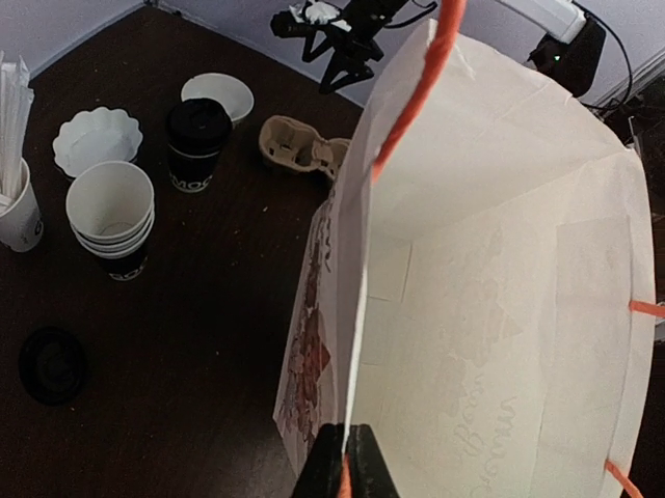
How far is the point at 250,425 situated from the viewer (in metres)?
0.378

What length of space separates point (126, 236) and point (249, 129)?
0.354 meters

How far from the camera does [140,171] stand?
0.295m

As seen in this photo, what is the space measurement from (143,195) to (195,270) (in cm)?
14.5

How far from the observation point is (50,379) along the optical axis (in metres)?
0.284

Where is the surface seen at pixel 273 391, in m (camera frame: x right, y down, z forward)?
(-0.085, 0.165, 0.410)

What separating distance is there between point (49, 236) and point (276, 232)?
0.328 meters

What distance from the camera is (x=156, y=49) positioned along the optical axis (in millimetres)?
543

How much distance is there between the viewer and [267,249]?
0.486 meters

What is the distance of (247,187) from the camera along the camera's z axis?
0.513 metres

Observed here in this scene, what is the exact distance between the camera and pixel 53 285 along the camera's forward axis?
32.9cm

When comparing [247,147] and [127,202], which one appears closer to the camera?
[127,202]

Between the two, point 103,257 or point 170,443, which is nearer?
point 103,257

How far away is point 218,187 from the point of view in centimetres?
49.0

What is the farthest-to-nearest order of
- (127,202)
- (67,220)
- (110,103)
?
(110,103) > (67,220) > (127,202)

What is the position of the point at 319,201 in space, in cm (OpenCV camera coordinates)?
(-3.7, -9.3, 55.8)

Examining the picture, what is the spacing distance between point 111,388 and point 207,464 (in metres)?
0.141
